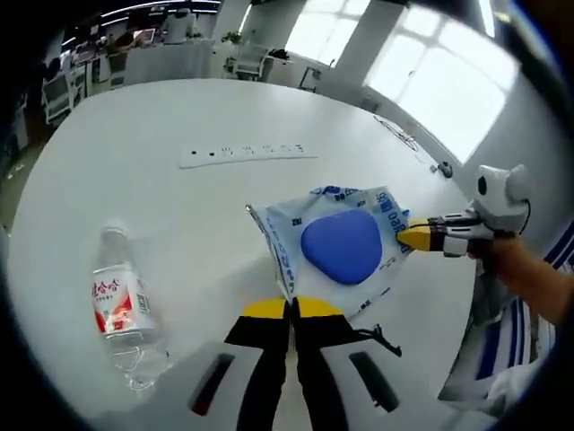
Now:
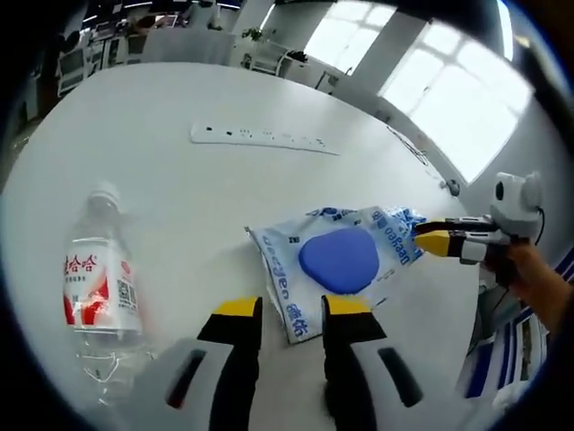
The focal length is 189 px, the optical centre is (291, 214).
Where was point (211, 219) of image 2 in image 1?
[206, 237]
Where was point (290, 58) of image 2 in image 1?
[272, 57]
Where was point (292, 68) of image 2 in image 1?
[275, 67]
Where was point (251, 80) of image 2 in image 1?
[233, 90]
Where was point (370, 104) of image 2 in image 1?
[356, 94]
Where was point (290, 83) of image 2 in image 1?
[272, 87]
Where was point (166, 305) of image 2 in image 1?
[178, 312]
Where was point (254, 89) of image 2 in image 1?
[236, 100]
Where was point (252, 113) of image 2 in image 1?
[235, 128]
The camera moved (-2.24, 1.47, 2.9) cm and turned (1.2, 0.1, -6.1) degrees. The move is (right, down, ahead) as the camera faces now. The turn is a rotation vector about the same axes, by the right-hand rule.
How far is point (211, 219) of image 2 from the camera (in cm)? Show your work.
Same point in image 1: (206, 237)
Lens distortion: too large to triangulate
Estimated depth ≈ 17.0 cm
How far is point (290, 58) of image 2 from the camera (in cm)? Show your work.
Same point in image 1: (272, 57)
Lens distortion: too large to triangulate
Estimated depth ≈ 224.7 cm
